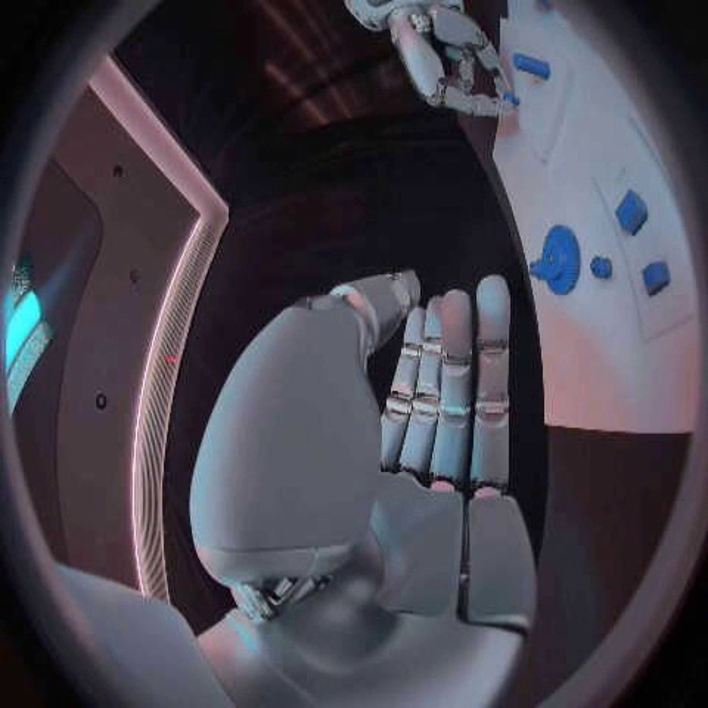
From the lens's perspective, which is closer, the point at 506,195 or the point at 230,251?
the point at 506,195

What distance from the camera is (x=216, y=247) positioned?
4.329ft

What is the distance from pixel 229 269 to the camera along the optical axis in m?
1.13

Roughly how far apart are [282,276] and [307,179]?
66.0cm

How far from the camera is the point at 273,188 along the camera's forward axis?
1.23 metres

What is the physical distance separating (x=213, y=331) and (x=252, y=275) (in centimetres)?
36.8

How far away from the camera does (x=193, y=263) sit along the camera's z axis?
1.15 m

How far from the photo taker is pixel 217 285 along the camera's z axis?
1129mm

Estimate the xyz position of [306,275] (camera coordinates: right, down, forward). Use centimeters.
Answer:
(-22.2, -28.2, 84.2)

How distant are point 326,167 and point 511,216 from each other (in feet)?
3.97

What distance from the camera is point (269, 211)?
1154 mm

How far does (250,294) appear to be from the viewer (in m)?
0.96

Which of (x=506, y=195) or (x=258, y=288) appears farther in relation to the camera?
(x=258, y=288)

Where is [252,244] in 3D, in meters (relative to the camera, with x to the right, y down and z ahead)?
(-0.661, -0.565, 1.100)

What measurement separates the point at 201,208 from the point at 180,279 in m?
0.63

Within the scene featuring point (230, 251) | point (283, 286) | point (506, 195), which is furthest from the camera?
point (230, 251)

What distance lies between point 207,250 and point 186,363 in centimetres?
76.3

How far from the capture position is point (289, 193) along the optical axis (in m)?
1.13

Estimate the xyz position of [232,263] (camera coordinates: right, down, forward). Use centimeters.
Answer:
(-83.3, -49.0, 113.2)

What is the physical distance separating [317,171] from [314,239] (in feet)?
1.76

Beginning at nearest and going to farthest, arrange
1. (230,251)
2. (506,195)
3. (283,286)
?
(506,195) < (283,286) < (230,251)

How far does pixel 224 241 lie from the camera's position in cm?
130.1

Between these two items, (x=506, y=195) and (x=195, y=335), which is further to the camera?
(x=195, y=335)
